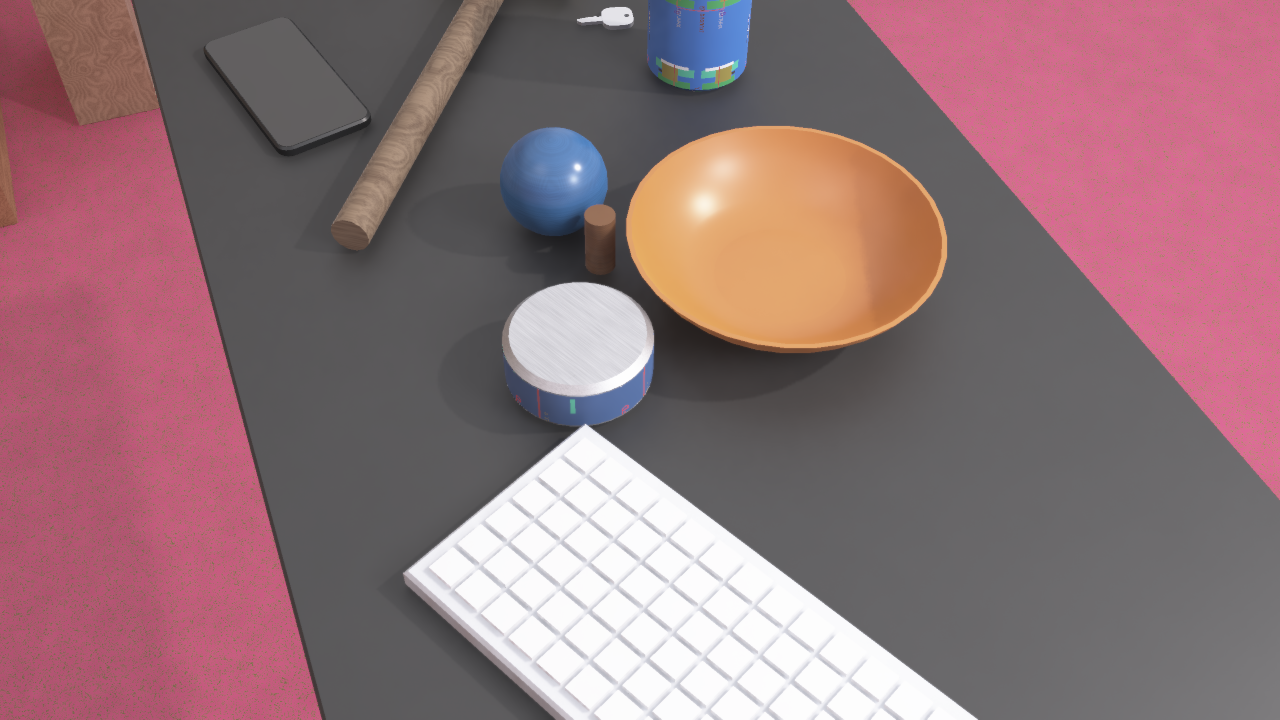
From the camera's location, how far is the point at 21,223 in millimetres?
2100

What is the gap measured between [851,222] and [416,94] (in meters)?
0.30

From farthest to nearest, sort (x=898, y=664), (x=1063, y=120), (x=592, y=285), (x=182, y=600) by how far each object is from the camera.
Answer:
1. (x=1063, y=120)
2. (x=182, y=600)
3. (x=592, y=285)
4. (x=898, y=664)

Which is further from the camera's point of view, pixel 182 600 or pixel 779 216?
pixel 182 600

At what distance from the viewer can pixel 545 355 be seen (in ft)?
2.37

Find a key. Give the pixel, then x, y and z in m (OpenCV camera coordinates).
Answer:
(611, 18), at (-0.021, -0.254, 0.982)

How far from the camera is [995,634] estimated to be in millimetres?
654

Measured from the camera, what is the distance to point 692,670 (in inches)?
24.55

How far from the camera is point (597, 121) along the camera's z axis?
2.983 ft

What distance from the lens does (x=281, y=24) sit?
96.4 centimetres

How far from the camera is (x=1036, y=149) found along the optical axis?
2.25m

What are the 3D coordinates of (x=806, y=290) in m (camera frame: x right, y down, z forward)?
(0.101, -0.042, 0.801)

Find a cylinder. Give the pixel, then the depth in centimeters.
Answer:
(600, 239), 79.0 centimeters

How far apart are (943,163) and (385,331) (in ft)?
1.27

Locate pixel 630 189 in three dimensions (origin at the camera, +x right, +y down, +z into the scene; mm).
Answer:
(-6, -112, 864)

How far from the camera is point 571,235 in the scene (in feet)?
2.74

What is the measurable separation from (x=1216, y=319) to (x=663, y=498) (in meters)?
1.57

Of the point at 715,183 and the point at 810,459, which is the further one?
the point at 715,183

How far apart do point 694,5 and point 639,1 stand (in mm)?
141
